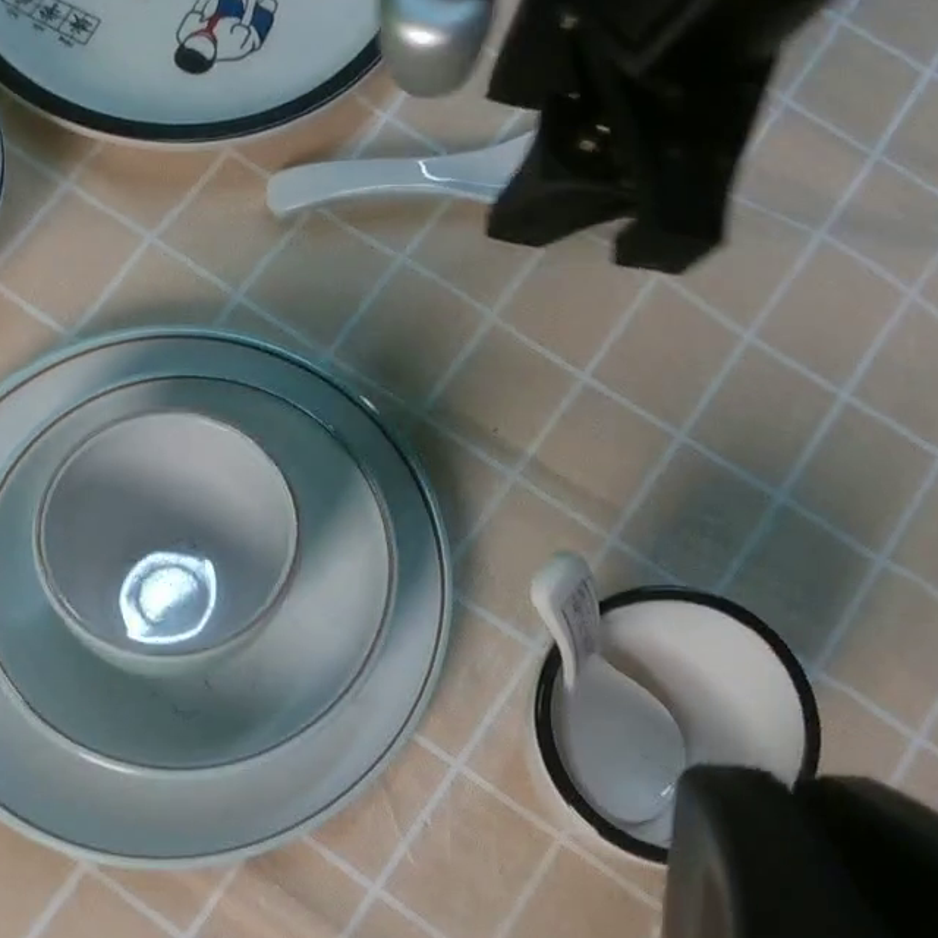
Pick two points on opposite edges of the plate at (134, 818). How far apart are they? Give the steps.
Actual size: about 17.8 cm
Opposite edges: (169, 330), (169, 866)
Apparent size = 866 - 330 = 536 px
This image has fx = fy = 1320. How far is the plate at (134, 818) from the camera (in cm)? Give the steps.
Distance = focal length * actual size / apparent size = 1320 * 17.8 / 536 = 43.8 cm
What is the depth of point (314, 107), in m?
0.479
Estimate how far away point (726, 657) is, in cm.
38.0
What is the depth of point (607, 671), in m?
0.394
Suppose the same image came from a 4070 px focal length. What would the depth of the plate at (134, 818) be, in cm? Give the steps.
Distance = focal length * actual size / apparent size = 4070 * 17.8 / 536 = 135.2 cm
